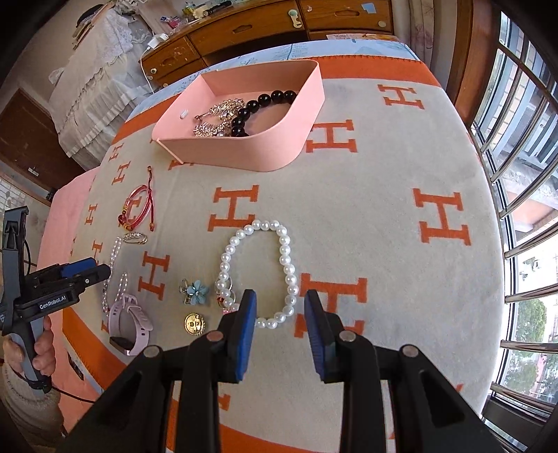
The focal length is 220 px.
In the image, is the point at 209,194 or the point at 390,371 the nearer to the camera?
the point at 390,371

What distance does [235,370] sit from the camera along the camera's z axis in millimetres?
68

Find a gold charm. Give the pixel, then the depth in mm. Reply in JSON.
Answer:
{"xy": [195, 324], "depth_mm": 156}

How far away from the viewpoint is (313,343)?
8.7cm

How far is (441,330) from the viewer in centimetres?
10.5

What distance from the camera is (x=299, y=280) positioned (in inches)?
5.83

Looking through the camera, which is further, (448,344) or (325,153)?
(325,153)

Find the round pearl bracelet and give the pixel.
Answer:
(258, 271)

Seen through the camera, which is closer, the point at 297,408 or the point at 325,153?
the point at 297,408

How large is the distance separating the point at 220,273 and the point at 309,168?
0.368ft

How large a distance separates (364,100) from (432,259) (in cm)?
17.4

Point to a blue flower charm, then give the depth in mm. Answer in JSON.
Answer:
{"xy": [196, 291], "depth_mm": 159}

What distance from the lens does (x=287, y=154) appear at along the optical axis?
0.170m

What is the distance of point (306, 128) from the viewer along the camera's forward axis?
0.175 m

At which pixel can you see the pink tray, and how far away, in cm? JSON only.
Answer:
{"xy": [244, 150], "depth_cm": 15.8}

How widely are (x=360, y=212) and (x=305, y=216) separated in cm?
4.1

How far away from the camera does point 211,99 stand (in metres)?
0.256

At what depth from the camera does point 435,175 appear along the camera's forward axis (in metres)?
0.137

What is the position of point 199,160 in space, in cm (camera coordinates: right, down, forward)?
(-8.7, -8.6, 20.7)

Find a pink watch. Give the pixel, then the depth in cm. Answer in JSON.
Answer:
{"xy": [127, 324], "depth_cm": 18.5}

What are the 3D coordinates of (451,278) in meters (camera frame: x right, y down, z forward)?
(0.121, 0.027, 0.113)

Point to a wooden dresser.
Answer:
[265, 24]

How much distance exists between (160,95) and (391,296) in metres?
0.581
